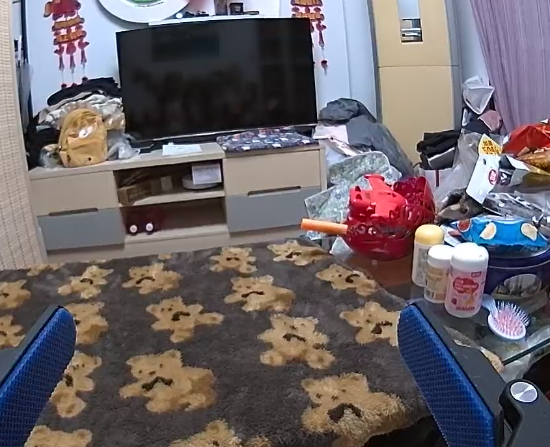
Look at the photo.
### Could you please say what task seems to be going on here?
No clear task is under way yet, as the open gripper is held over the bear-patterned cover without holding anything.

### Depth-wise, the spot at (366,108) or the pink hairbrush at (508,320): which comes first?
the pink hairbrush at (508,320)

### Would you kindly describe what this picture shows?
A cluttered living room is seen past two blue gripper fingers, with a bear-patterned fuzzy cover in front, a table crowded with bottles, a hairbrush and a red container on the right, and a television on a low cabinet at the back.

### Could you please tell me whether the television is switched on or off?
The television appears to be off, as its screen is dark.

